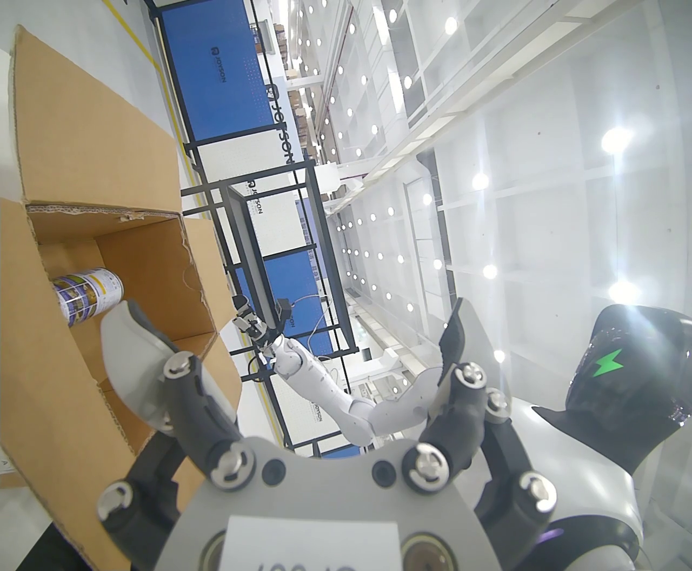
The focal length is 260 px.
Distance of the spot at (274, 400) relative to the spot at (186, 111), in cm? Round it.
Around 347 centimetres.

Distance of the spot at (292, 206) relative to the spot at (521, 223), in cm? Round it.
Around 381 centimetres.

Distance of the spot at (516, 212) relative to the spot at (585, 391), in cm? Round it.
Around 488 centimetres.

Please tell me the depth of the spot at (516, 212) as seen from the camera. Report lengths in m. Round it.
Around 4.21 metres.

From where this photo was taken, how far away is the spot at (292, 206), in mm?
Around 3014 millimetres.

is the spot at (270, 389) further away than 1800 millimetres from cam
Yep.

